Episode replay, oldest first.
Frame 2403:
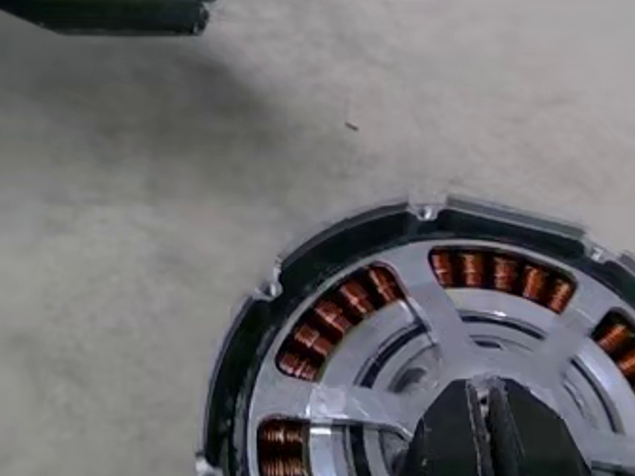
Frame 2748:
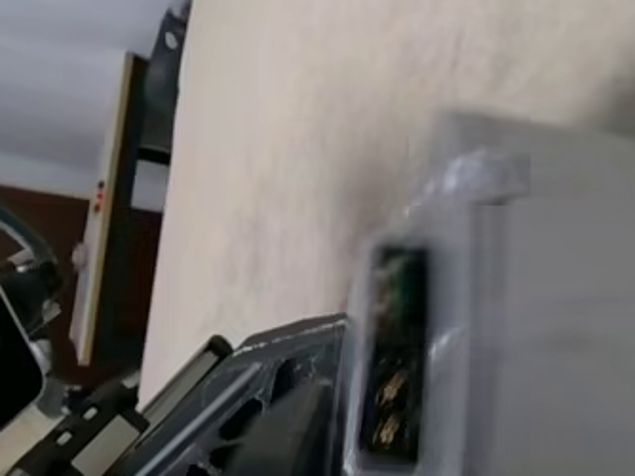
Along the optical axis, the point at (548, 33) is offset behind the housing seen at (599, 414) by 7.6 cm.
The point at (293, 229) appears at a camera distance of 29.0 cm.
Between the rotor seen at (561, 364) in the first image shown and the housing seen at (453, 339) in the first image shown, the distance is 1.7 cm.
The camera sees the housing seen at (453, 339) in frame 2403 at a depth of 11.5 cm.
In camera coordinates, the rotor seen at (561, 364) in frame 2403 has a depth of 11.2 cm.
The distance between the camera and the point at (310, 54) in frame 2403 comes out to 19.4 cm.
